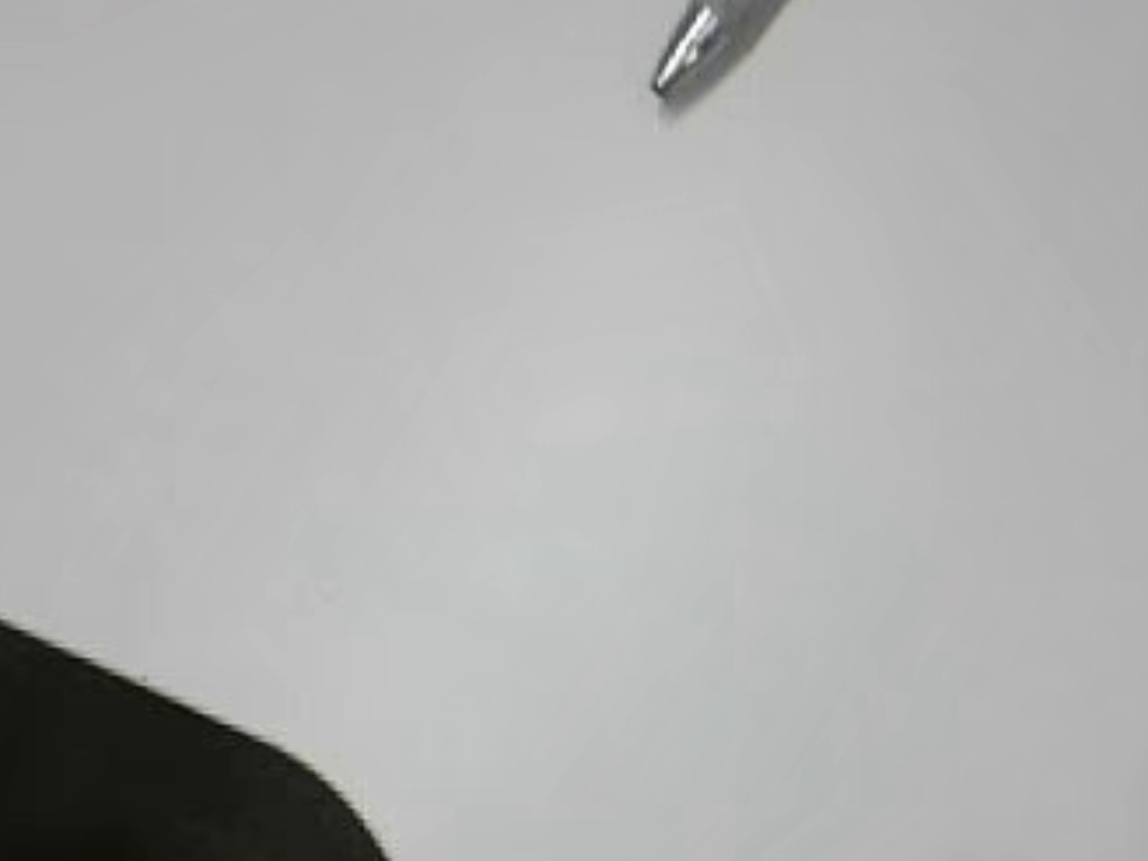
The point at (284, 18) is 0 millimeters above the tabletop.
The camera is 291 millimeters above the tabletop.
